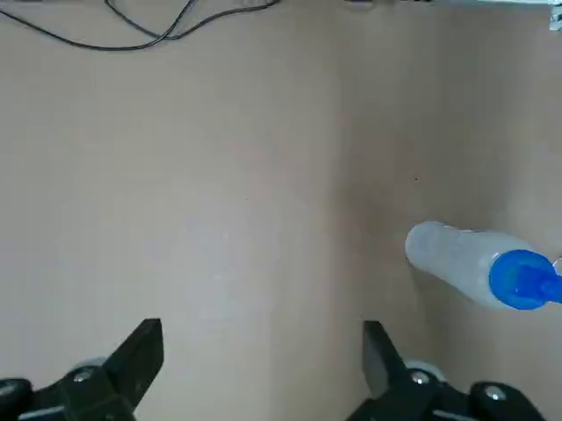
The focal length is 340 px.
### How far back from the lens is the point at (333, 356) (m)?
~0.604m

### At what distance from the camera does the point at (119, 303) appear (m)?
~0.599m

### Tell me the distance from the camera to the point at (433, 346). (in m)
~0.602m

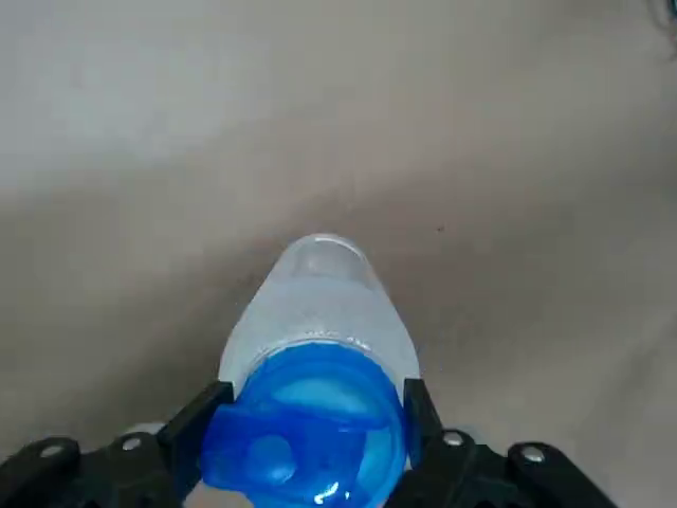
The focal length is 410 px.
### How far back from the lens is the point at (41, 218) (m)?
~0.404m

### At what distance from the camera does the point at (596, 320) appear (m)?
~0.498m

### Tell me the distance from the camera to the point at (599, 258). (in m)
~0.477m

